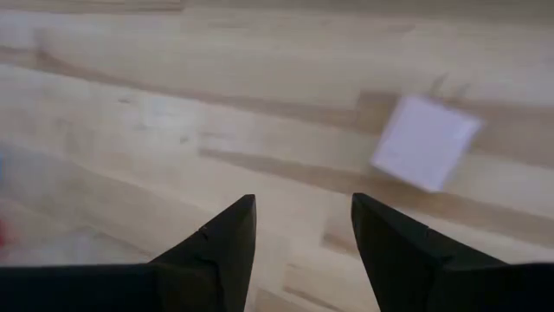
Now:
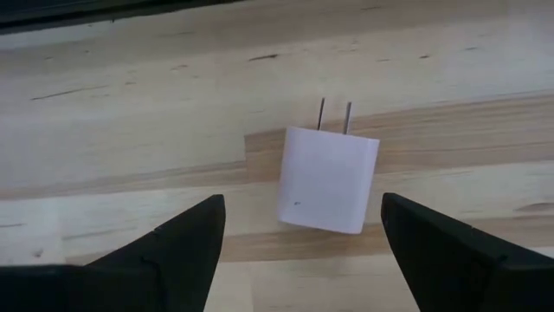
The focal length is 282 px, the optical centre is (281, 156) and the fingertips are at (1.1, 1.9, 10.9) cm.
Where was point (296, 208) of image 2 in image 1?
[389, 159]
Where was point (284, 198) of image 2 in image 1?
[380, 150]
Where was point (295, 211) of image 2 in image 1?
[387, 162]
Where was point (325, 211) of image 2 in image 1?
[414, 167]
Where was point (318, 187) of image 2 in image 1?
[415, 148]
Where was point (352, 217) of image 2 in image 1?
[435, 178]
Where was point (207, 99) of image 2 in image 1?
[340, 53]
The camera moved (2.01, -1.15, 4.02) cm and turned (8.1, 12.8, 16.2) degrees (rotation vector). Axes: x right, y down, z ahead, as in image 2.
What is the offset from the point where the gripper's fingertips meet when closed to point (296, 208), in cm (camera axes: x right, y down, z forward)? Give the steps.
Match in image 1: (389, 159)
Lens distortion: small
Without the rotation = (389, 159) rotated by (-8.1, -12.8, -16.2) degrees = (325, 177)
Parallax in y = 177 - 208 = -31 px
Pixels from centre = 177 - 156 = 21 px
Depth = (focal length * move down - pixels from centre * move ahead) / parallax = (282 * (-1.15) - 21 * 4.02) / (-31) = (-324.3 - 84.42) / (-31) = -408.72 / (-31) = 13.2 cm
Right of the camera = (x - centre x) * depth / focal length = (296 - 281) * 13.2 / 282 = 0.7 cm
Down from the camera = (y - centre y) * depth / focal length = (208 - 156) * 13.2 / 282 = 2.4 cm
Offset = (right, down, depth) - fingertips = (0.7, 2.4, 13.2) - (1.1, 1.9, 10.9) = (-0.4, 0.5, 2.3) cm
Between the fingers? no
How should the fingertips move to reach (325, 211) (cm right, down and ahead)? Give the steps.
Match in image 1: (414, 167)
Lens distortion: small
Without the rotation = (414, 167) rotated by (-8.1, -12.8, -16.2) degrees = (348, 178)
Parallax in y = 178 - 211 = -33 px
Pixels from centre = 178 - 156 = 22 px
Depth = (focal length * move down - pixels from centre * move ahead) / parallax = (282 * (-1.15) - 22 * 4.02) / (-33) = (-324.3 - 88.44) / (-33) = -412.74 / (-33) = 12.5 cm
Right of the camera = (x - centre x) * depth / focal length = (325 - 281) * 12.5 / 282 = 2.0 cm
Down from the camera = (y - centre y) * depth / focal length = (211 - 156) * 12.5 / 282 = 2.4 cm
Offset = (right, down, depth) - fingertips = (2.0, 2.4, 12.5) - (1.1, 1.9, 10.9) = (0.9, 0.5, 1.6) cm
Between the fingers? maybe
